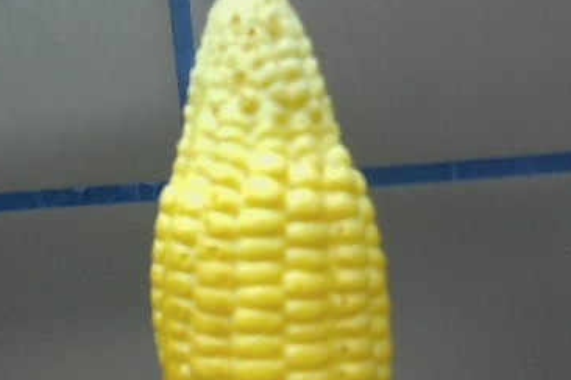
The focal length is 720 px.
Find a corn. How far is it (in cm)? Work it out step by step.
Position in the image: (270, 304)
Edge pixels: (153, 247), (379, 247)
Span in pixels = 379 - 153 = 226 px
True span ~ 3.8 cm
Distance = focal length * true span / span in pixels = 720 * 3.8 / 226 = 12.1 cm
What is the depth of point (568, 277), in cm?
33.1
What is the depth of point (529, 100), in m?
0.320
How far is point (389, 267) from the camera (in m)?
0.341
